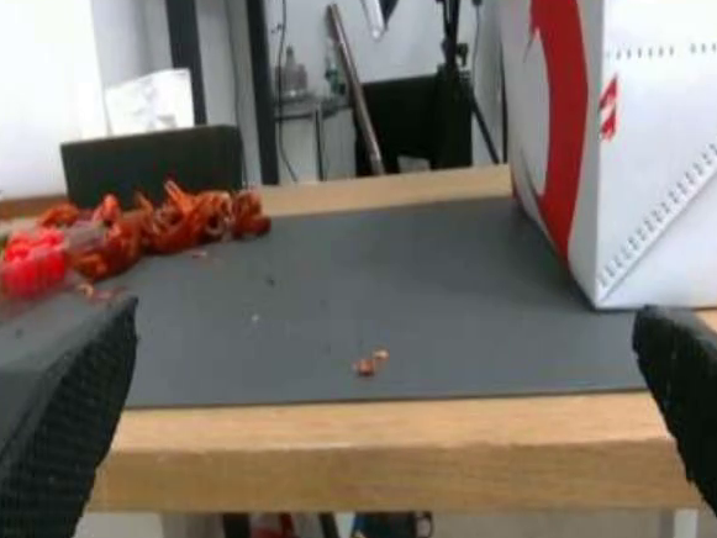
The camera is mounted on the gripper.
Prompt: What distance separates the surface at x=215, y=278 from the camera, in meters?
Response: The surface at x=215, y=278 sits about 0.462 m away.

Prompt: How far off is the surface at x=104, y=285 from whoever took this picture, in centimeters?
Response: Its depth is about 47.7 cm.

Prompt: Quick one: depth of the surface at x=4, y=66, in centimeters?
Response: Depth: 88.5 cm.

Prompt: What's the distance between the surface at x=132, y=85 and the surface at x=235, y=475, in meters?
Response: Around 0.716 m, point to point.

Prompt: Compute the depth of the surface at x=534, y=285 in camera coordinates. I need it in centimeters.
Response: The depth is 36.5 cm.

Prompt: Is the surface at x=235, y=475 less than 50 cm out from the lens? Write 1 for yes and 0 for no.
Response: 1

